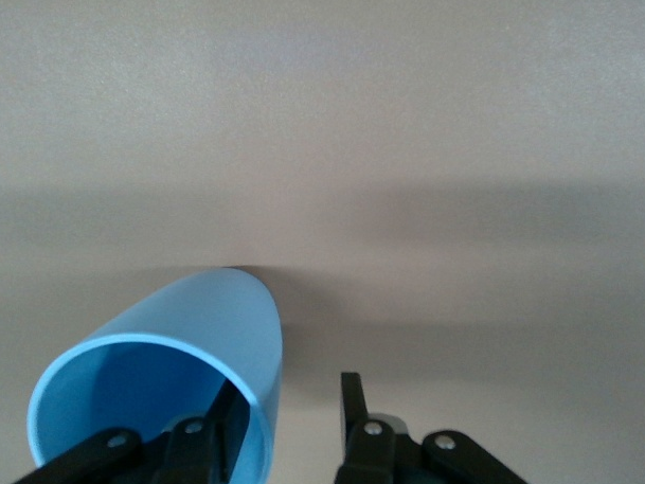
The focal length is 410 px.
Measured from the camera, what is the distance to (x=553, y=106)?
7.63 inches

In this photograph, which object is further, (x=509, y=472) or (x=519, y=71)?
(x=519, y=71)

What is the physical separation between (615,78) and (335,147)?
13.4cm

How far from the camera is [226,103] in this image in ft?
0.67

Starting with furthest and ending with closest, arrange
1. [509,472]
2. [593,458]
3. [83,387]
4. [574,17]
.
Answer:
[593,458]
[574,17]
[83,387]
[509,472]

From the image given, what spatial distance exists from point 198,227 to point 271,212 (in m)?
0.04

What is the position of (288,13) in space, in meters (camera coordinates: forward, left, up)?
(0.191, 0.016, 0.107)

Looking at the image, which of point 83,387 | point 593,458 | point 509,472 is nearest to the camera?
point 509,472

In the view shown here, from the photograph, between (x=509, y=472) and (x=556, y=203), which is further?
(x=556, y=203)

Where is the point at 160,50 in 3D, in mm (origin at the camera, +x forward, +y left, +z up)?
(199, 79, 93)

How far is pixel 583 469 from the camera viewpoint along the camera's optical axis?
0.797 ft

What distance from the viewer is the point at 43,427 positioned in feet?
0.43

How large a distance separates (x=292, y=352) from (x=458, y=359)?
0.308 feet

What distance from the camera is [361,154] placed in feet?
0.67

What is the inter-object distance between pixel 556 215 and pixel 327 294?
0.12 meters

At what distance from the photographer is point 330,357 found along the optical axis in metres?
0.23

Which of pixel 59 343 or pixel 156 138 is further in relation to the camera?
pixel 59 343

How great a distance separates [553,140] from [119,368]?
22.6 centimetres

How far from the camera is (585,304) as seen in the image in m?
0.22

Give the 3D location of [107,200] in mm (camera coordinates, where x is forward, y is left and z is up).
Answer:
(220, 116, 22)

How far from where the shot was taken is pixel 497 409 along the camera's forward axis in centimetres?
23.6

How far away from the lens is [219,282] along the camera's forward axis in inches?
7.53

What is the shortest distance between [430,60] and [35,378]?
29.1cm
